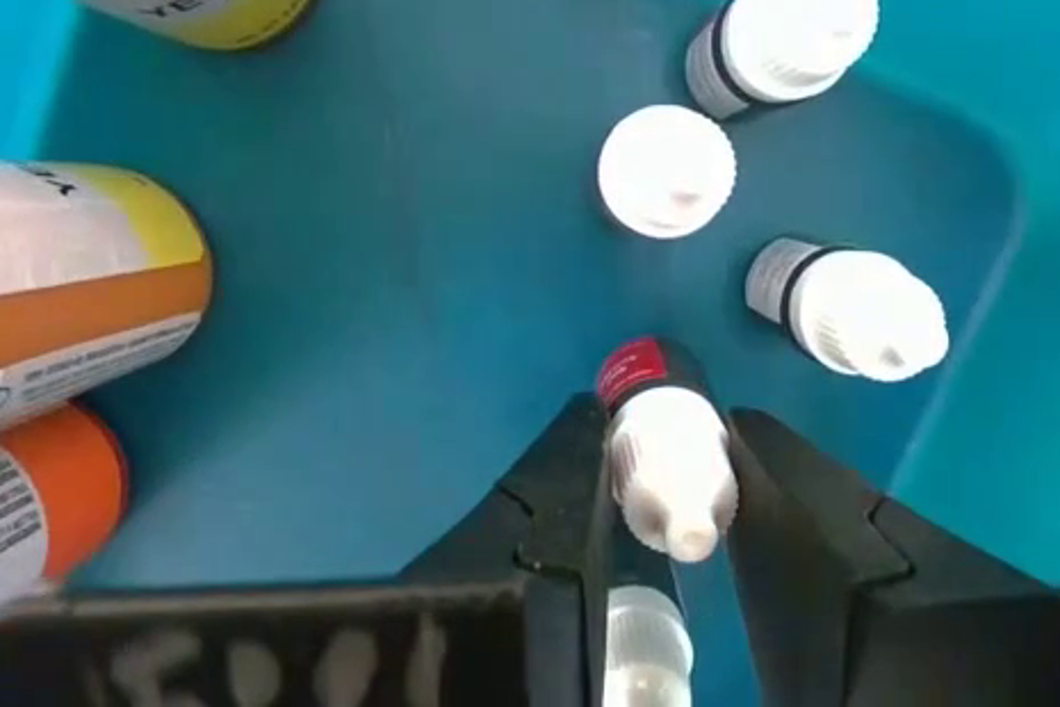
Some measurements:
If this photo were flipped upside down, would the white cap at (664, 167) appear above the small white-tipped bottle at (787, 35)?
Yes
If each object's y is its pixel distance from the top edge of the image, which is farther from zero, the small white-tipped bottle at (787, 35) or the white cap at (664, 167)?
The white cap
